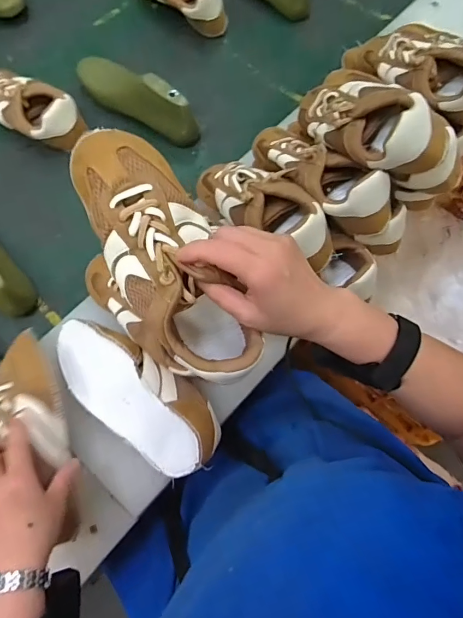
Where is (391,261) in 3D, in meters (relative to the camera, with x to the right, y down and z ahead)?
(0.350, -0.105, 0.939)

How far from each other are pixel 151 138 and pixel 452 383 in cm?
58.2

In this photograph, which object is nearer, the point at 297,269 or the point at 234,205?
the point at 297,269

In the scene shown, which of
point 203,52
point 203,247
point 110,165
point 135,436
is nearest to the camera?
point 203,247

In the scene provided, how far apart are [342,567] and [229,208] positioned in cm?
40.8

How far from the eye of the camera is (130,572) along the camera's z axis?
1.727ft

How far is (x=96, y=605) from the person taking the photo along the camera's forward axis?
0.518 m

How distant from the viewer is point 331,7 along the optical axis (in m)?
0.797

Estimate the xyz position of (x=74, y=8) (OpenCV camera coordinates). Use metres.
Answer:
(-0.303, -0.579, 0.826)

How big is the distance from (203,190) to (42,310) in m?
0.286

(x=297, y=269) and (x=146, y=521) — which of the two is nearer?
(x=297, y=269)

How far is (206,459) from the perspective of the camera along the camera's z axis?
0.441 meters

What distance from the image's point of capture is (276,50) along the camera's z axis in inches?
31.97

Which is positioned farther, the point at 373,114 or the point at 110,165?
the point at 373,114

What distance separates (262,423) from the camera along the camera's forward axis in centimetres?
53.6

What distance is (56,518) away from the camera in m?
0.388

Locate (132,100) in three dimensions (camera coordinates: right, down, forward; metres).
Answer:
(-0.155, -0.327, 0.672)

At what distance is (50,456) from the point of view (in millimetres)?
446

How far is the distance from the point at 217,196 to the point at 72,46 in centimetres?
50.2

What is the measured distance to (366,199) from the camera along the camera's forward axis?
48.0 cm

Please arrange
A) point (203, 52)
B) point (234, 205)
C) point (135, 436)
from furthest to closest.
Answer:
point (203, 52) → point (234, 205) → point (135, 436)

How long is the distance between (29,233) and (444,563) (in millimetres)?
656

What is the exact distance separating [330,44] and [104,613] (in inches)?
37.09
